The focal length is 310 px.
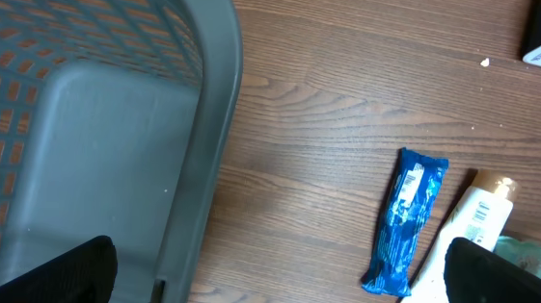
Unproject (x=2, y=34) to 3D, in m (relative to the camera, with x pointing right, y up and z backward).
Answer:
(-0.249, 0.109, -0.290)

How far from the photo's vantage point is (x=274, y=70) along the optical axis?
0.413 metres

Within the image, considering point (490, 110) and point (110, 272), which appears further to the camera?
point (490, 110)

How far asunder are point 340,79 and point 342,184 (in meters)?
0.139

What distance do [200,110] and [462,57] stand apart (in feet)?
1.351

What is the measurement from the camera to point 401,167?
39.5cm

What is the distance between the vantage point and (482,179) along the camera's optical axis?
37.6cm

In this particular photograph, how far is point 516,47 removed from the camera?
40.4cm

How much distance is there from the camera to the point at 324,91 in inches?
16.20

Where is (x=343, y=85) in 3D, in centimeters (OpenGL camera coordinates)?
(9.7, 8.7, -41.1)

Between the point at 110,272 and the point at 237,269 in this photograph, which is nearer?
the point at 110,272

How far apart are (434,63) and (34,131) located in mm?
527

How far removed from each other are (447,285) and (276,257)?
34.6 centimetres

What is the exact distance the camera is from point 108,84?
0.413 meters

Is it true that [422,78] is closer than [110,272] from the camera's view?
No

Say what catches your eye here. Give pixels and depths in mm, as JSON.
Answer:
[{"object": "basket", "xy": [92, 143], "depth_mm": 416}]

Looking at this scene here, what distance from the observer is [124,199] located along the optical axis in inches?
16.37

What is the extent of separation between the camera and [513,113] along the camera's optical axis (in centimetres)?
40.6
